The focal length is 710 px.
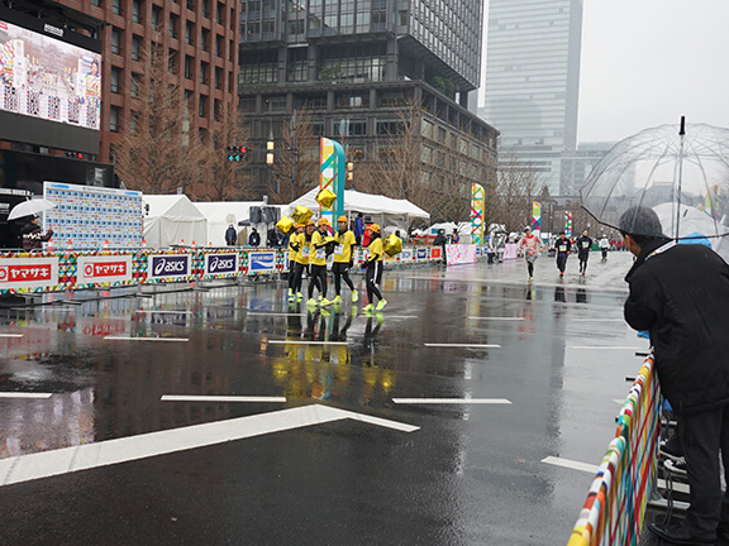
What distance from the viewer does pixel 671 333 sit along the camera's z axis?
13.4ft

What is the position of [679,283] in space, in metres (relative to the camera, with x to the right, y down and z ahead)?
(1.78, 0.06, 4.03)

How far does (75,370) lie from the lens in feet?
27.2

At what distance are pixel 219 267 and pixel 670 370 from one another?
1714 centimetres

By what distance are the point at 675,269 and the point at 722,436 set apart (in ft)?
3.56

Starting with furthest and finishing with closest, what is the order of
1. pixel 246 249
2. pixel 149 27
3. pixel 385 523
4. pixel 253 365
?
pixel 149 27 > pixel 246 249 > pixel 253 365 > pixel 385 523

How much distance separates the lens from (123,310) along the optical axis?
14283mm

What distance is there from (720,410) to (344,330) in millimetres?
8575

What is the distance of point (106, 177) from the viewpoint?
27220 millimetres

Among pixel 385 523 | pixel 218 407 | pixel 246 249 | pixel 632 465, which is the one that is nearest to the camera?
pixel 632 465

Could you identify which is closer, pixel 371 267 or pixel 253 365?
pixel 253 365

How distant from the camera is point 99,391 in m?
7.31

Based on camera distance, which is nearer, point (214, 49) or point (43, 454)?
point (43, 454)

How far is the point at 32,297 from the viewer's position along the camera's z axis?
15.5 meters

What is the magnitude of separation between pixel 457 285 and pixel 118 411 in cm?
1803

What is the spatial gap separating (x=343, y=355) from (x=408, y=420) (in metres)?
3.35

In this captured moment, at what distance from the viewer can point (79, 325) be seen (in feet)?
39.4

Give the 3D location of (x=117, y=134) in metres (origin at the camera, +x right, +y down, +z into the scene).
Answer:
(-20.85, -11.67, 59.24)

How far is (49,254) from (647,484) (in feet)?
44.4

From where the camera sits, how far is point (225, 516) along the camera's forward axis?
4.27 metres

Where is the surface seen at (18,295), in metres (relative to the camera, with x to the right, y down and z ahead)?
(-7.42, 0.48, 15.05)

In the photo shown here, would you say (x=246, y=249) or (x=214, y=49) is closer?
(x=246, y=249)

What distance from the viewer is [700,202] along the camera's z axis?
4.61 meters
